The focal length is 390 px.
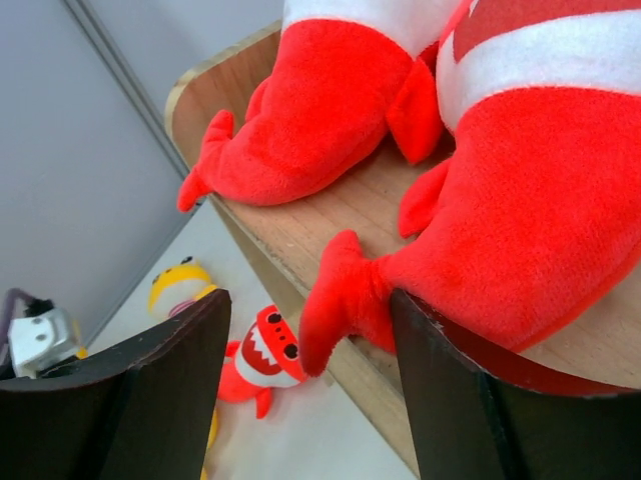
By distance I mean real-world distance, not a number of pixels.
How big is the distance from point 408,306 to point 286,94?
0.115 metres

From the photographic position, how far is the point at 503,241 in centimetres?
11.9

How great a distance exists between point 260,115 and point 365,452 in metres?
0.479

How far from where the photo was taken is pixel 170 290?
2.211 ft

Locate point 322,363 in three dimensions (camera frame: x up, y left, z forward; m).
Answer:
(-0.042, -0.001, 0.137)

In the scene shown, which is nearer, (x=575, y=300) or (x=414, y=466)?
(x=575, y=300)

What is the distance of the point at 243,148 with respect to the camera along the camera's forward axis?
7.85 inches

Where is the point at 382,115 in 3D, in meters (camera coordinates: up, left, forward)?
(0.060, -0.029, 0.183)

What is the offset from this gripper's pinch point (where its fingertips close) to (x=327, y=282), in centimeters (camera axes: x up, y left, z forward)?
(0.6, -0.6, -0.6)

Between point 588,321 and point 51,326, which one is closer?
point 588,321

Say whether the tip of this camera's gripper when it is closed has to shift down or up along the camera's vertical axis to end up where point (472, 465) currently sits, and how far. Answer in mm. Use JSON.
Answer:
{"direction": "down", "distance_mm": 22}

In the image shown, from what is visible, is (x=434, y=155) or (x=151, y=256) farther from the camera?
(x=151, y=256)

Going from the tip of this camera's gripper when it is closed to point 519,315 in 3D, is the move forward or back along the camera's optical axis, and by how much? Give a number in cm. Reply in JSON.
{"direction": "back", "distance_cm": 3.4}

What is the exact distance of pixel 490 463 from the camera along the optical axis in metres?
0.066

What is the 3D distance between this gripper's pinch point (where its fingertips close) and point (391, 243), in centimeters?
5.5

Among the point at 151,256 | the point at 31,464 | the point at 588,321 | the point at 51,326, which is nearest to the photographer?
the point at 31,464

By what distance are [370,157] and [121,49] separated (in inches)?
28.23

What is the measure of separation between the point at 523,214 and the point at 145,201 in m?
0.896

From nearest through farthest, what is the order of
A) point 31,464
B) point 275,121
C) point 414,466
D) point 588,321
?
point 31,464
point 588,321
point 275,121
point 414,466

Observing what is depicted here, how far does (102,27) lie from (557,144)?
0.828 meters

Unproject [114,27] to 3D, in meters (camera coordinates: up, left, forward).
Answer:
(0.385, 0.366, 0.690)

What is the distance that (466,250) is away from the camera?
12.4 cm

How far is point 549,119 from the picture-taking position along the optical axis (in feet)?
0.373

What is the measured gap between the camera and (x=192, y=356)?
105 mm

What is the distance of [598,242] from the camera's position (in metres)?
0.107

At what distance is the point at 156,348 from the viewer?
0.292 ft

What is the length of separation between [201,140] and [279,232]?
9.8 cm
